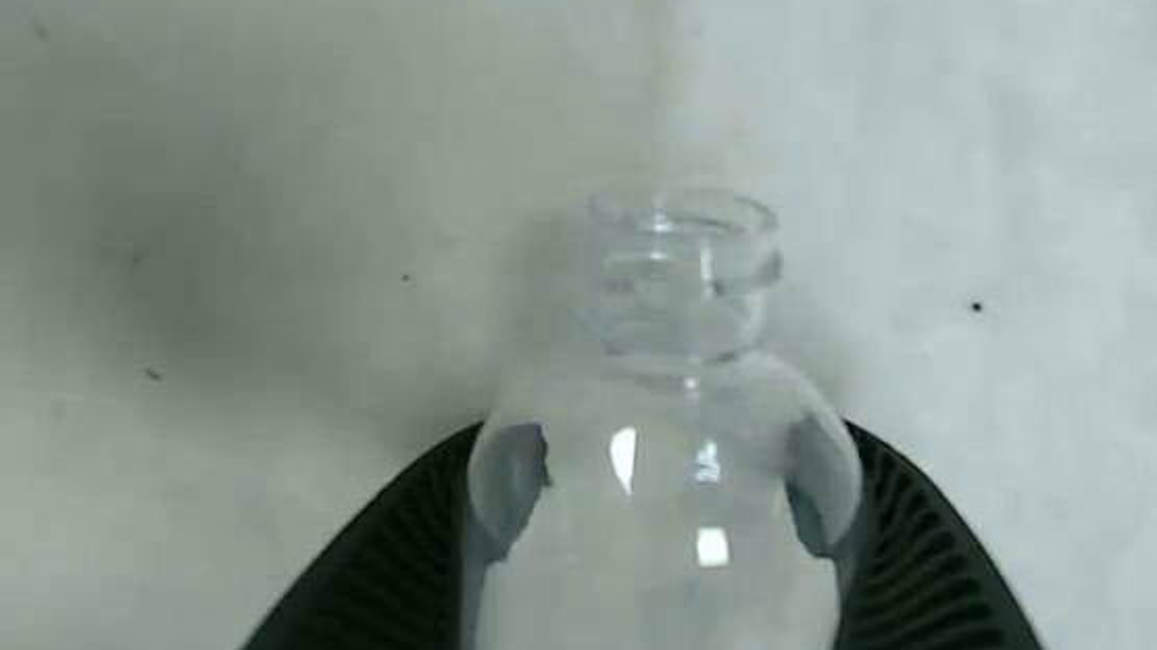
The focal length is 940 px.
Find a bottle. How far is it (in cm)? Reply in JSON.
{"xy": [663, 486], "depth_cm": 12.8}
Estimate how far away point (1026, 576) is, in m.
0.136
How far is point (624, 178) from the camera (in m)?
0.113
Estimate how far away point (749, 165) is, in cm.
11.2
